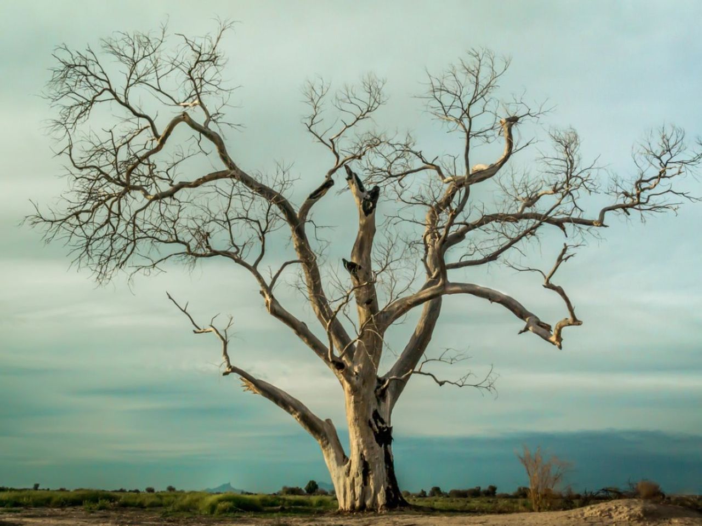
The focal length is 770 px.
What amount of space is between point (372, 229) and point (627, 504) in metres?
7.82

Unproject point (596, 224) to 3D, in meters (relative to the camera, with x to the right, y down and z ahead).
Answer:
(5.40, -0.84, 16.92)

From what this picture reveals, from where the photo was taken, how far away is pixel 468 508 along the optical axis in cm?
1680

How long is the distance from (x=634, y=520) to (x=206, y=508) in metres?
8.55

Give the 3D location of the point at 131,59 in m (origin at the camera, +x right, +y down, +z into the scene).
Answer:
(-4.54, -4.21, 15.98)

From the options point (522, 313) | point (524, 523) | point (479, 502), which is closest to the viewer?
point (524, 523)

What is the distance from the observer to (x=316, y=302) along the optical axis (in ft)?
54.1

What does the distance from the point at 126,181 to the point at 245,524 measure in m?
7.51

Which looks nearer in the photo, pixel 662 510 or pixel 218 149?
pixel 662 510

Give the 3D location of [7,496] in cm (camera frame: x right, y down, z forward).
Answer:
(-785, 533, 1761)

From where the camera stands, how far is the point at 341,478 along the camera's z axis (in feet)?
51.1

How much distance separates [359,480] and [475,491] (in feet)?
28.8

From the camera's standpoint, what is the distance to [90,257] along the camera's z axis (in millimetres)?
15672

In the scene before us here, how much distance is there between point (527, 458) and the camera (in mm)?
14555

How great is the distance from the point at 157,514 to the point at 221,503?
1.45 m

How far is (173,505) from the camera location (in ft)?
57.2

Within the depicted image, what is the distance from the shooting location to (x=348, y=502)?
1533 cm

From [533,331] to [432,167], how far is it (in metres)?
4.87

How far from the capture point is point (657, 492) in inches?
538

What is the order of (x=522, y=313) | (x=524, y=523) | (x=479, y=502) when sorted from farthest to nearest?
1. (x=479, y=502)
2. (x=522, y=313)
3. (x=524, y=523)

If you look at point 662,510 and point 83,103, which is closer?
point 662,510

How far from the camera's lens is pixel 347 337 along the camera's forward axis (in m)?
16.5

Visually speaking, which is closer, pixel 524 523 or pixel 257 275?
pixel 524 523
